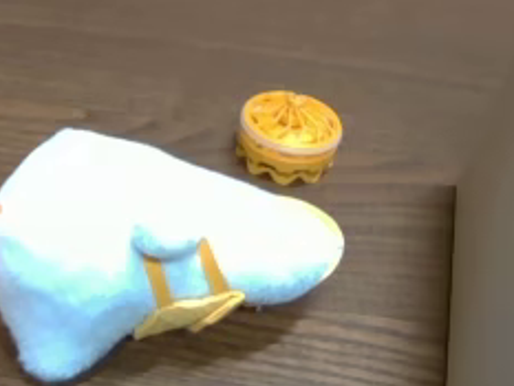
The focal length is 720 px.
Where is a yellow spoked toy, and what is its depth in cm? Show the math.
Location: (290, 126)
Edge pixels: (239, 126), (334, 150)
Apparent span = √((334 − 239)² + (150 − 126)²) = 98 px
Physical span ≈ 4.8 cm
Depth = focal length × physical span / apparent span = 720 × 4.8 / 98 = 35.3 cm
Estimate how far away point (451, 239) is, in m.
0.34
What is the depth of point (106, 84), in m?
0.41
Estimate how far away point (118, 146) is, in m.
0.27
